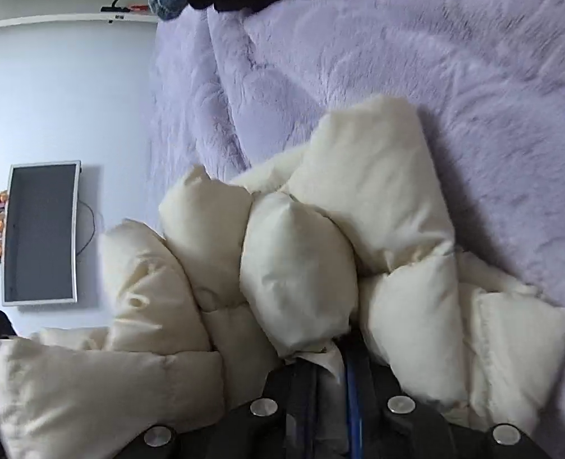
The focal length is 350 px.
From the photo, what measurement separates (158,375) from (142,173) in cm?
179.1

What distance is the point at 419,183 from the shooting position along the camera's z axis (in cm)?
8.5

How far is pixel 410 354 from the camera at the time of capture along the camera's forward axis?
0.257ft

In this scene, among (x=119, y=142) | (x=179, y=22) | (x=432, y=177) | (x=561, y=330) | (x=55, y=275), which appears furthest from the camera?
(x=119, y=142)

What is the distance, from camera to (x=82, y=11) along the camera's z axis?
1485 mm

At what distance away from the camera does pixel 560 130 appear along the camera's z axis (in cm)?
6.2

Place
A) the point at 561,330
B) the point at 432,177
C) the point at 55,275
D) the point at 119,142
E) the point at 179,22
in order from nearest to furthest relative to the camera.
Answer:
1. the point at 561,330
2. the point at 432,177
3. the point at 179,22
4. the point at 55,275
5. the point at 119,142

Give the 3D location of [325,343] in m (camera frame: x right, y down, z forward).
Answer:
(0.012, 0.033, 0.096)

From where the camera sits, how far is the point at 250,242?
0.102 metres

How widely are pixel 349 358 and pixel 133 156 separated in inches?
72.43

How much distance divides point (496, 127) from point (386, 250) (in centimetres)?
4.7

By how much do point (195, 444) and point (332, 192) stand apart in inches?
3.01

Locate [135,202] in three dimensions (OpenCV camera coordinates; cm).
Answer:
(-75.5, -14.5, 164.2)

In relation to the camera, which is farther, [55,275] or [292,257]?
[55,275]

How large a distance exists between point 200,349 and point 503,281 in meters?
0.086

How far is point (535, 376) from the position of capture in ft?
0.200

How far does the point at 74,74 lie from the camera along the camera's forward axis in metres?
1.586

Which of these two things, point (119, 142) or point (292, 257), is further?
point (119, 142)

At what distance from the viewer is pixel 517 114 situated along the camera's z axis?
72 millimetres

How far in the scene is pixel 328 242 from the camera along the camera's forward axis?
0.307ft

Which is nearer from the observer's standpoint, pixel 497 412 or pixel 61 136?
pixel 497 412

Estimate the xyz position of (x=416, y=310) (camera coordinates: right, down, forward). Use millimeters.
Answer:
(33, 20, 79)
